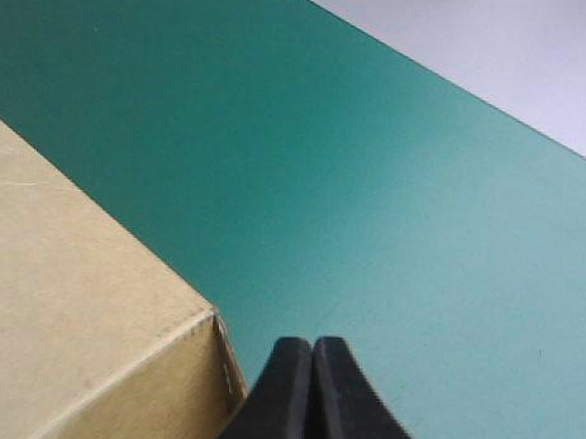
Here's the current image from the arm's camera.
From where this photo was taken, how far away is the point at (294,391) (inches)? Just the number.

3.8

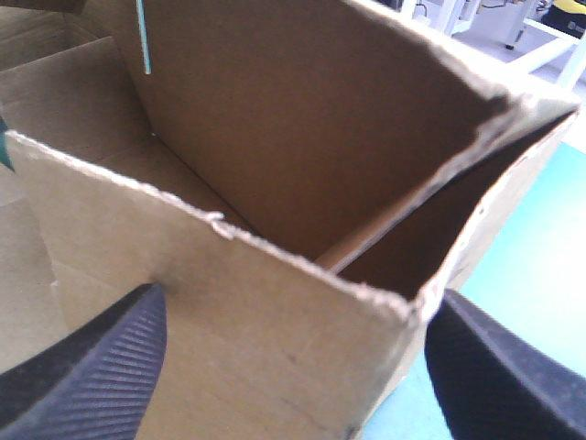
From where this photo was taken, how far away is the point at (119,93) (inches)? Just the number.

14.4

